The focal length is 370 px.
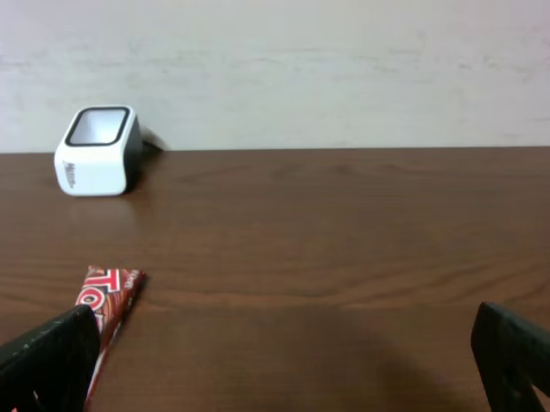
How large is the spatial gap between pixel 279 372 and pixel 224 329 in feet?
0.193

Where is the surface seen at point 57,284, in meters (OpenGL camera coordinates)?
(-0.203, -0.073, -0.349)

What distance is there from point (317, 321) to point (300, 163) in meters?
0.297

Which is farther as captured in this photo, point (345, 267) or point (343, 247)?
point (343, 247)

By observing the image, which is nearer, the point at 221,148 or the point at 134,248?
the point at 134,248

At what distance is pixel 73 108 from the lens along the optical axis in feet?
1.888

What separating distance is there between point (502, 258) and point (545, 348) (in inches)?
13.43

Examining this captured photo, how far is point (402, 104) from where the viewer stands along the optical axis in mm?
562

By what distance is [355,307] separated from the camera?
314 millimetres

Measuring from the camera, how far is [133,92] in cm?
56.1

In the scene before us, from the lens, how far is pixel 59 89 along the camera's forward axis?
562mm

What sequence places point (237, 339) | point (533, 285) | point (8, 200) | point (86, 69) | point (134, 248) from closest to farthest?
point (237, 339), point (533, 285), point (134, 248), point (8, 200), point (86, 69)

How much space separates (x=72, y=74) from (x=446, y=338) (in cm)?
58.7

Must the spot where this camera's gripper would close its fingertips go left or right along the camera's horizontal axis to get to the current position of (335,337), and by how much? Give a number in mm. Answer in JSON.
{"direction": "right", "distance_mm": 46}

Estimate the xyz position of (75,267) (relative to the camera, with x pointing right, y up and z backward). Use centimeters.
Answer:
(-19.8, -6.1, -36.9)

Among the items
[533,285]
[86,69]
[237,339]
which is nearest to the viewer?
[237,339]

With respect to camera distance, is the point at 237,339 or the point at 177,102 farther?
the point at 177,102

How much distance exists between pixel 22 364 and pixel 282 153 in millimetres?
531

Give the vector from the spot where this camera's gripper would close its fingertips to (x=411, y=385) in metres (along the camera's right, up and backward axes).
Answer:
(0.093, -0.088, -0.157)

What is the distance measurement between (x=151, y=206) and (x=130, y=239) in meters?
0.068

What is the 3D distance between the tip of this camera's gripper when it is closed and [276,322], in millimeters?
217

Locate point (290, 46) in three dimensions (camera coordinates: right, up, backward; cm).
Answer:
(2.2, 22.7, -52.4)

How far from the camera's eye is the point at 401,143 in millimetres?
594

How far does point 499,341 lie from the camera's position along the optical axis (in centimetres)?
8.3

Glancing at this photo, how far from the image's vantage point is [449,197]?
0.461 metres

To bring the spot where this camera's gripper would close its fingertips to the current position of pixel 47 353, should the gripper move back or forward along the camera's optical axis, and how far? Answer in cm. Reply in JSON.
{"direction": "back", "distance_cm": 2.1}

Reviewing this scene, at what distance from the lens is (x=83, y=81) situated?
1.822ft
